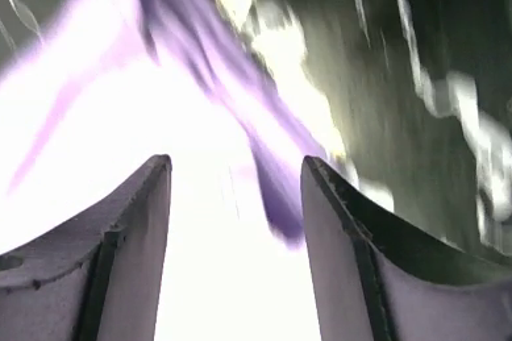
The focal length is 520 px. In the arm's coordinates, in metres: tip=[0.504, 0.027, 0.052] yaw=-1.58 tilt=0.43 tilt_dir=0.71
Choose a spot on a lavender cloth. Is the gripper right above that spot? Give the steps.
Lavender cloth: at (137, 49)
Spot straight below the gripper: (269, 96)
Gap right in the image ≈ -0.047 m
Gap up in the image ≈ 0.015 m
Image right, in the arm's axes = (cos(yaw), sin(yaw)) = (cos(-1.58), sin(-1.58)) = (-0.009, -1.000)
Image up, in the arm's axes = (-sin(yaw), cos(yaw)) = (1.000, -0.009)
Move = gap right · image right + gap up · image up = -0.047 · (-0.009, -1.000) + 0.015 · (1.000, -0.009) = (0.015, 0.047) m
Target = tip + move = (0.504, 0.027) + (0.015, 0.047) = (0.519, 0.074) m
Distance to move = √(0.015² + 0.047²) = 0.049 m
Lined up (within 0.02 m)? 0.049 ≥ 0.02, so no
